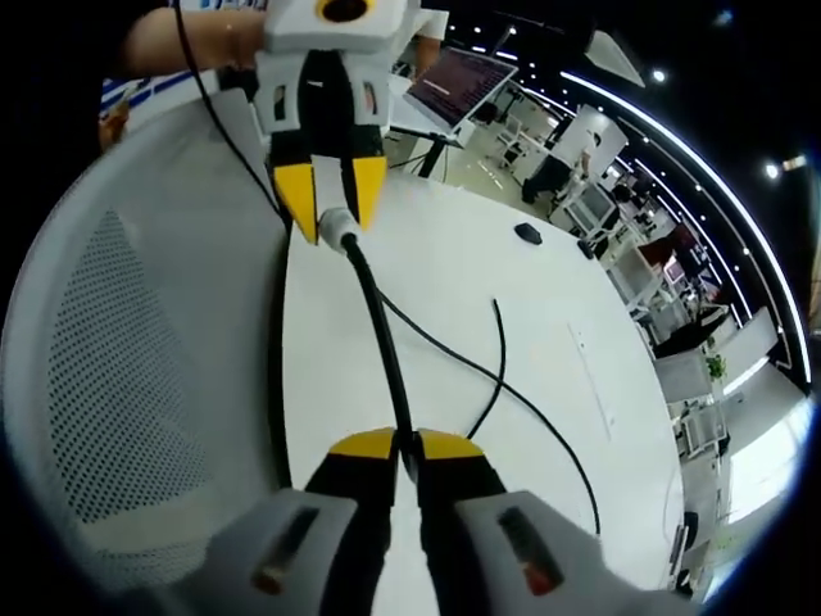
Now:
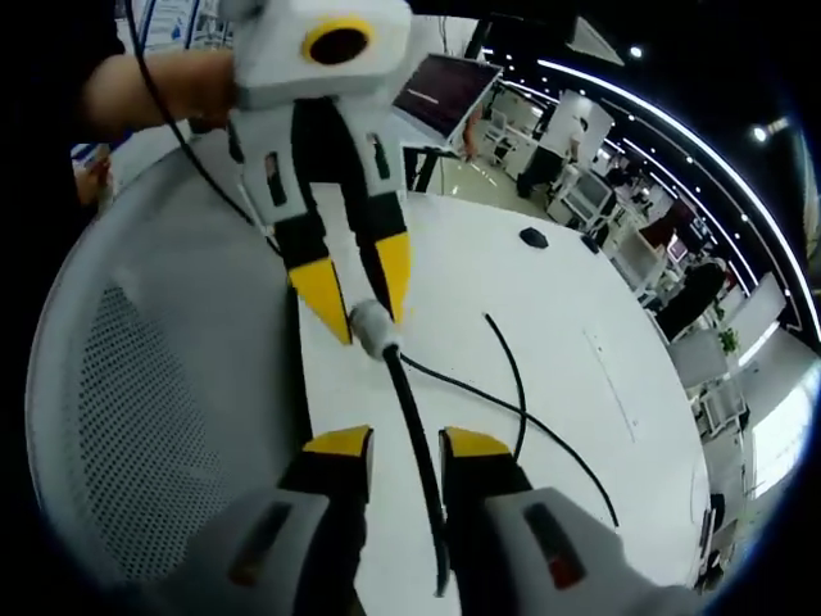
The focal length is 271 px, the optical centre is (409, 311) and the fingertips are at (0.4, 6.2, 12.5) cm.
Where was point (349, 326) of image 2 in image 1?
[317, 228]
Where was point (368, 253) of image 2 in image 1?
[347, 172]
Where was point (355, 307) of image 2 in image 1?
[326, 211]
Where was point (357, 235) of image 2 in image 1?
[341, 160]
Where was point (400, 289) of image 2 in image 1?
[369, 199]
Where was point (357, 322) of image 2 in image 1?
[324, 222]
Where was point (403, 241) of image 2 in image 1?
[378, 164]
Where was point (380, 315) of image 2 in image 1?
[345, 213]
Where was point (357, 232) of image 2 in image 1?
[341, 158]
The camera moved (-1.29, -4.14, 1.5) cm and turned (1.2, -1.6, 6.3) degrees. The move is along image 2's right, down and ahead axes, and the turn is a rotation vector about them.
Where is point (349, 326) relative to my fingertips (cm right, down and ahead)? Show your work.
Match in image 1: (317, 228)
Lens distortion: small
Corrected for the turn = (317, 228) rotated by (-1.2, 1.6, -6.3) degrees = (318, 245)
Parallax in y = 245 − 326 = -81 px
Pixels from centre = 245 − 311 = -66 px
Depth = (focal length × move down − pixels from centre × move ahead) / parallax = (271 × (-4.14) − (-66) × 1.5) / (-81) = (-1121.94 − (-99)) / (-81) = -1022.94 / (-81) = 12.6 cm
Right of the camera = (x − centre x) × depth / focal length = (349 − 409) × 12.6 / 271 = -2.8 cm
Down from the camera = (y − centre y) × depth / focal length = (326 − 311) × 12.6 / 271 = 0.7 cm
Offset = (right, down, depth) − fingertips = (-2.8, 0.7, 12.6) − (0.4, 6.2, 12.5) = (-3.2, -5.5, 0.1) cm
Between the fingers? no
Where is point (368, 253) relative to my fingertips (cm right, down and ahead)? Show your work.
Match in image 1: (347, 172)
Lens distortion: too large to triangulate
Estimated depth ≈ 13.6 cm
Right of the camera = (x − centre x) × depth / focal length = (368 − 409) × 13.6 / 271 = -2.1 cm
Down from the camera = (y − centre y) × depth / focal length = (253 − 311) × 13.6 / 271 = -2.9 cm
Offset = (right, down, depth) − fingertips = (-2.1, -2.9, 13.6) − (0.4, 6.2, 12.5) = (-2.5, -9.1, 1.1) cm
Between the fingers? no
